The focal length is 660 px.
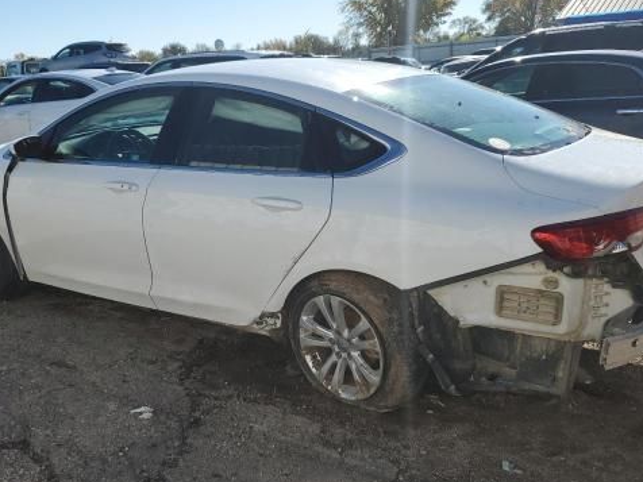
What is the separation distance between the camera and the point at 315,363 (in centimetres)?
329

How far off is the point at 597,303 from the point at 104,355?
2.73 metres

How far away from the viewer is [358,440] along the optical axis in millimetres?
2991

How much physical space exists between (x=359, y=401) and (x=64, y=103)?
7.91 metres

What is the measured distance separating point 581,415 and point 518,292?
92cm

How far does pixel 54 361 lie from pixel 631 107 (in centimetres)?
571

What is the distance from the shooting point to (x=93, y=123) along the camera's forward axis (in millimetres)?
4095

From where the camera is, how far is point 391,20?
189ft

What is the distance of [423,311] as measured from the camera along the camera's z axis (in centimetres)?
293

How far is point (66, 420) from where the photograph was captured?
125 inches

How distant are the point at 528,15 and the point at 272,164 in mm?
70258

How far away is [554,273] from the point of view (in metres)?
2.59

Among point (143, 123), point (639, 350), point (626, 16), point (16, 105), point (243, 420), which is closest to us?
point (639, 350)

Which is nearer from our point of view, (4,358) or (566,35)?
(4,358)

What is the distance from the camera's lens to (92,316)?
177 inches

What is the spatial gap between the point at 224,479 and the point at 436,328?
3.67ft

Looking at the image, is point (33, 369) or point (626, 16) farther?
point (626, 16)

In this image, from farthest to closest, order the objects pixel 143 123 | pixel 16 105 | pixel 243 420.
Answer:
pixel 16 105 > pixel 143 123 > pixel 243 420

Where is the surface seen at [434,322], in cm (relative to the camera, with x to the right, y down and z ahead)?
(50, 36, 293)

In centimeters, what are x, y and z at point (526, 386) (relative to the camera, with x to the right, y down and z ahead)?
(88, 63, 285)

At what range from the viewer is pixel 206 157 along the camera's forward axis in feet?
11.5

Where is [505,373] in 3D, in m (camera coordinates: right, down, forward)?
(0.80, 0.58, 2.90)

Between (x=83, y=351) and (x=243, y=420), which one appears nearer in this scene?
(x=243, y=420)
